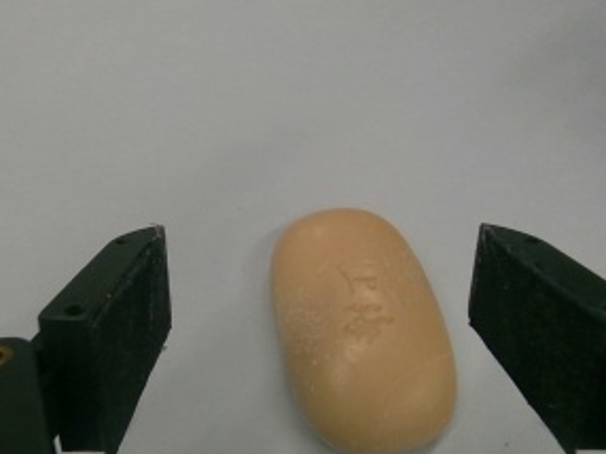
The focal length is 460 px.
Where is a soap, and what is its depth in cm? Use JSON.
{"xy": [365, 344], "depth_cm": 14.9}
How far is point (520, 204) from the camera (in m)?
0.207
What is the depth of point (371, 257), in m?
0.168
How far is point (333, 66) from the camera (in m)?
0.267
